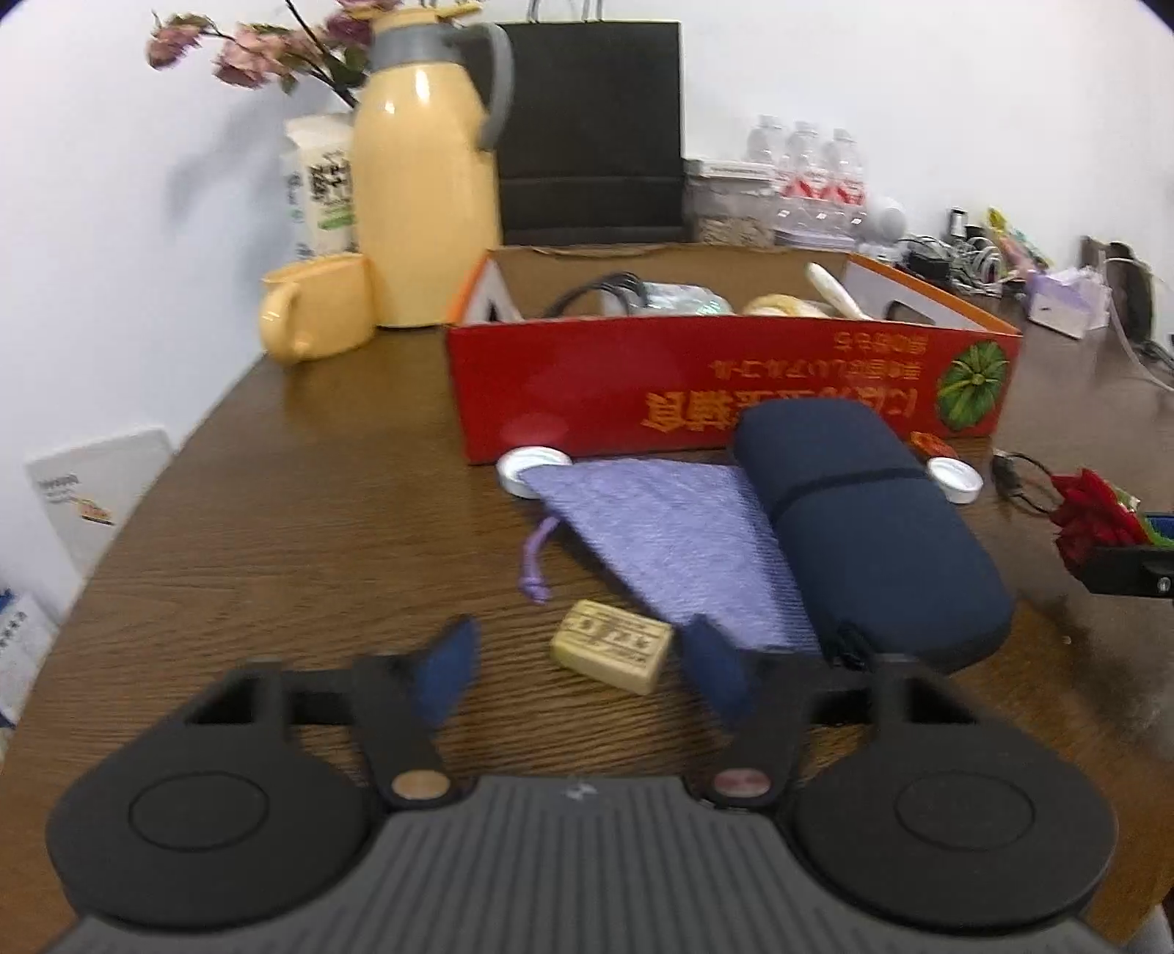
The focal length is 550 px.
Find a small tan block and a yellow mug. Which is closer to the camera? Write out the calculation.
Small tan block: pixel (617, 647), depth: about 15.6 cm
Yellow mug: pixel (320, 306), depth: about 40.5 cm
Depths: 15.6 < 40.5
Closer to the camera: small tan block
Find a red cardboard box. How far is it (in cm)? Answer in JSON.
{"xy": [585, 385], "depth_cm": 24.3}
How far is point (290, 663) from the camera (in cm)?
16.5
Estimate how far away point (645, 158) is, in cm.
54.7
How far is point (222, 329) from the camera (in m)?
0.657
